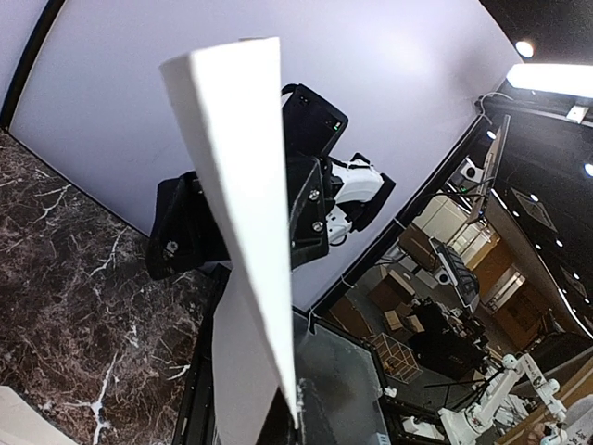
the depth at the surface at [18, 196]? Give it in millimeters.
463
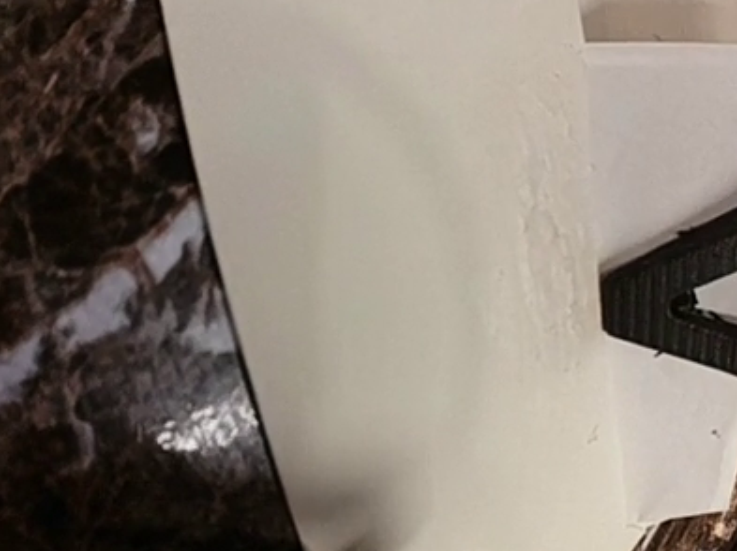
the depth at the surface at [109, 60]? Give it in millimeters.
70
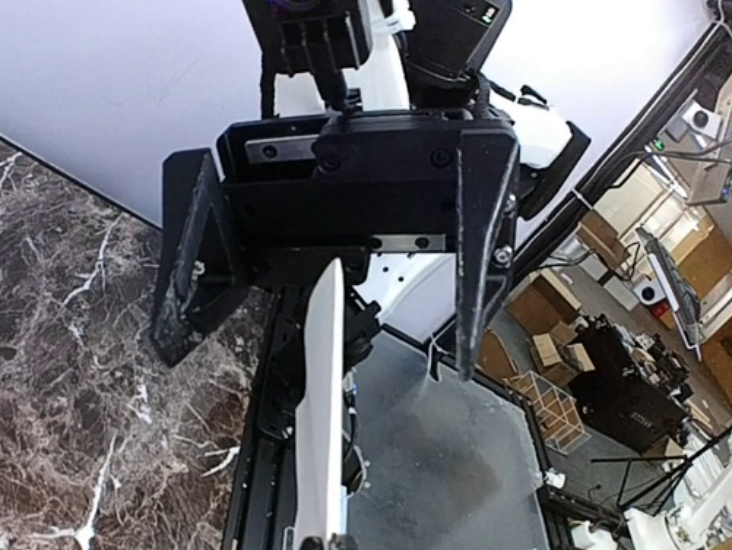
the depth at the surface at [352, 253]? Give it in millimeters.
200
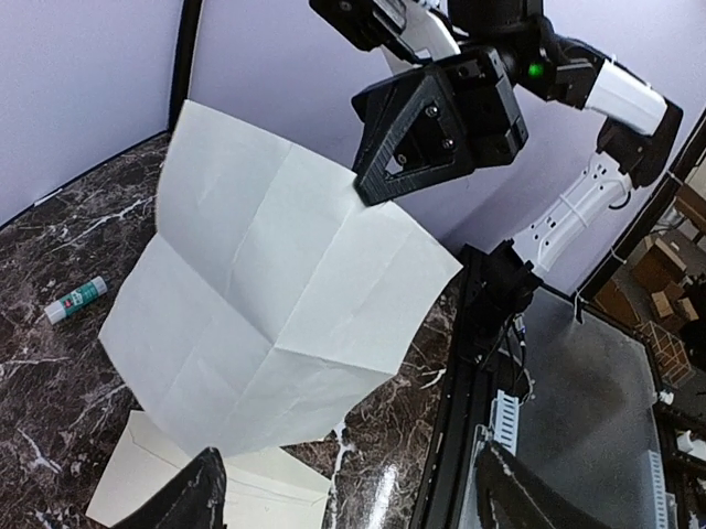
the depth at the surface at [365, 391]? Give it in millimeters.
262
